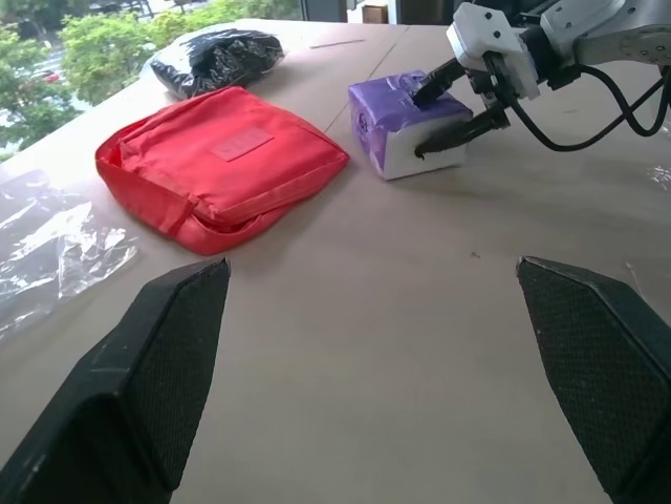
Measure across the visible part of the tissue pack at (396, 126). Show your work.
Physical size ≈ 12.8 cm
Opposite edges: (353, 136), (471, 110)
Size in pixels = sqrt((471 - 353)^2 + (136 - 110)^2) = 121 px
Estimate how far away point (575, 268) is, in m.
0.09
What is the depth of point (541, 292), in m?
0.09
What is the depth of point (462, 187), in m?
0.40
